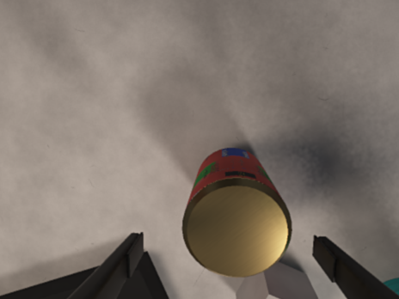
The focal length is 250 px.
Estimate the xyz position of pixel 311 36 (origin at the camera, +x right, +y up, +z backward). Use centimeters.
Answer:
(10.8, 10.8, -23.2)

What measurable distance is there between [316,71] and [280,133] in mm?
69

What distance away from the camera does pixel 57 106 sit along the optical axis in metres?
0.269

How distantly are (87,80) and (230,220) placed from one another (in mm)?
207

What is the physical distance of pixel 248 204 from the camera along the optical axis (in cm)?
15.5

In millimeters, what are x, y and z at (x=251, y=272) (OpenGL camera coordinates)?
(36, -83, -164)

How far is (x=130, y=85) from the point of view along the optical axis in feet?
0.843

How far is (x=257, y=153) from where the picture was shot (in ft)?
0.849

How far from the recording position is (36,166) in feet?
0.935

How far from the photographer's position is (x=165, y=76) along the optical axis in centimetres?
25.2

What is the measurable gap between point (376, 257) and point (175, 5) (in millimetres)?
345

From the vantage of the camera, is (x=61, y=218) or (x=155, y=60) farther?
(x=61, y=218)

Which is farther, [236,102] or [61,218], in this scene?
[61,218]

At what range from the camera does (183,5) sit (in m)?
0.237

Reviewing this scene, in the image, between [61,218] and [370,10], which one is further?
[61,218]

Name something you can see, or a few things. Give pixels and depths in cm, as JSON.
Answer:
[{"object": "cube", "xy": [278, 295], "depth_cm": 22.5}, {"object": "can", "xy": [236, 216], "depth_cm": 15.8}]

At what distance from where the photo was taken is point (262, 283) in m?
0.242

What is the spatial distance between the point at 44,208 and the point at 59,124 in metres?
0.103
